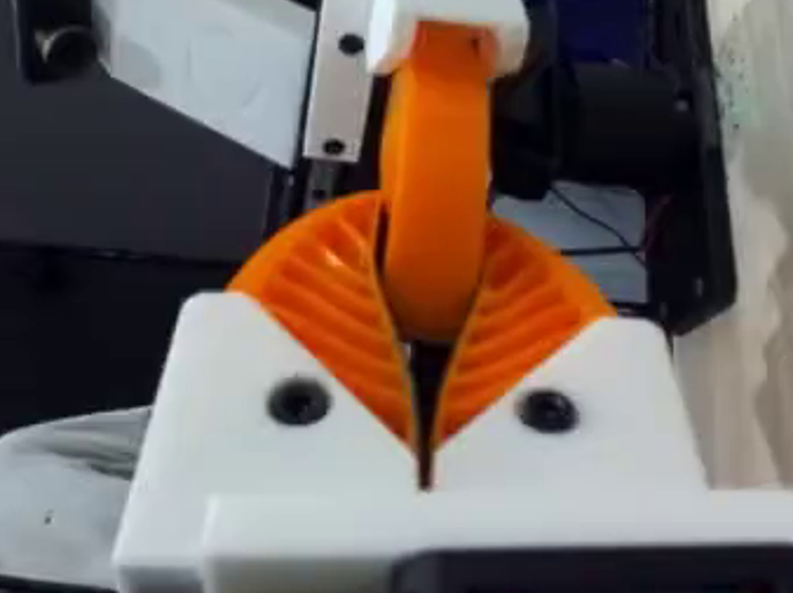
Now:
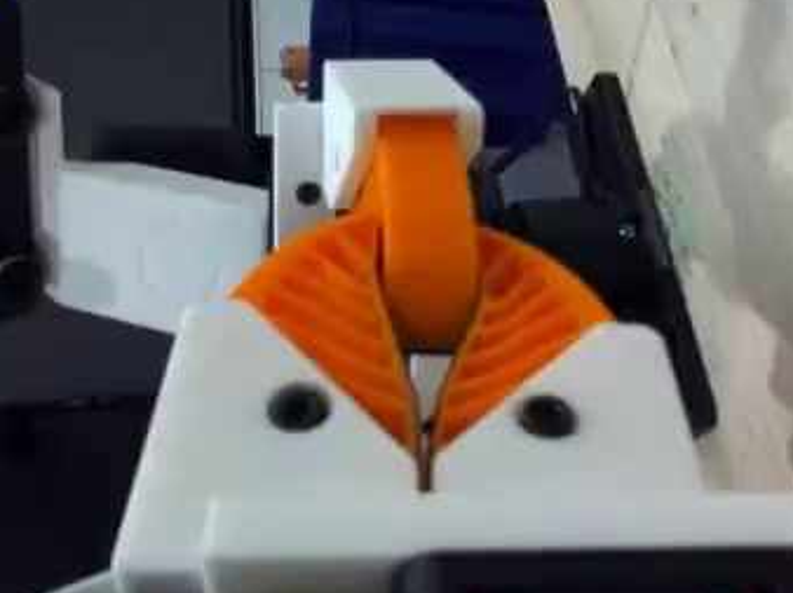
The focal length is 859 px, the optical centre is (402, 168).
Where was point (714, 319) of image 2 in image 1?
[749, 205]
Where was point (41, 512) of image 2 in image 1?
[60, 347]
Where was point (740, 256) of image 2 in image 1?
out of view
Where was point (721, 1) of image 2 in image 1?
out of view
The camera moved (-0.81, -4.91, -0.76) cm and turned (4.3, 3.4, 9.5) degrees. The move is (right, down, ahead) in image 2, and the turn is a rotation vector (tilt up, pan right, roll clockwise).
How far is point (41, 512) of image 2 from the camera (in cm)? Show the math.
Match in image 1: (60, 347)
Lens distortion: small
Without the rotation = (60, 347) rotated by (-4.3, -3.4, -9.5) degrees = (33, 482)
Parallax in y = 482 − 512 = -30 px
Pixels from centre = 482 − 168 = 314 px
Depth = (focal length × move down − pixels from centre × move ahead) / parallax = (859 × (-4.91) − 314 × (-0.76)) / (-30) = (-4217.69 − (-238.64)) / (-30) = -3979.05 / (-30) = 132.6 cm
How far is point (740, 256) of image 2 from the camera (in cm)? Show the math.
Match in image 1: out of view, so can't triangulate
Depth ≈ 36.0 cm
